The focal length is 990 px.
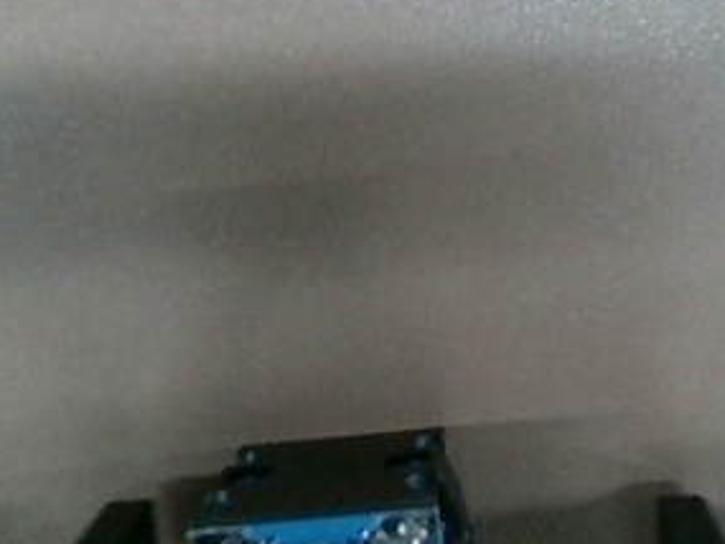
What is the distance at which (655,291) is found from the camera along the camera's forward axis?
0.15m

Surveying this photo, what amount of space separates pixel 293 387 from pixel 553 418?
0.132ft

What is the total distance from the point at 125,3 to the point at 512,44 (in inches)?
2.27

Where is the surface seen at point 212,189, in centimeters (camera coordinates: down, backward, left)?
(-1.3, -15.2, 2.2)

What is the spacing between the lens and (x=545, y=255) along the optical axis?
147 millimetres

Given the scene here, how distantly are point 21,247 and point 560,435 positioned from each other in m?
0.09

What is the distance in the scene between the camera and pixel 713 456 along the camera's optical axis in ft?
0.49

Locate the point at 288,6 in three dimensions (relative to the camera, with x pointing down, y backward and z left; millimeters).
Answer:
(-39, -144, 11)

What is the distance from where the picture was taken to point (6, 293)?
159 mm

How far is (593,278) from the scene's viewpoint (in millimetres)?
147

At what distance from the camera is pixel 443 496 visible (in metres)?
0.14

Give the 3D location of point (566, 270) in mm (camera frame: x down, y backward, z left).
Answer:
(0, -147, -31)

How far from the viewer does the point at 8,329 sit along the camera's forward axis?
0.16 meters

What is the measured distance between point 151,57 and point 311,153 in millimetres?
28

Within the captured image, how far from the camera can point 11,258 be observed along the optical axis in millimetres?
158

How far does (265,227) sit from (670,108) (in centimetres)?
6.3

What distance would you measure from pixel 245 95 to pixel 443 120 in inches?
1.18

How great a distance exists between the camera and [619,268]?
0.15 metres
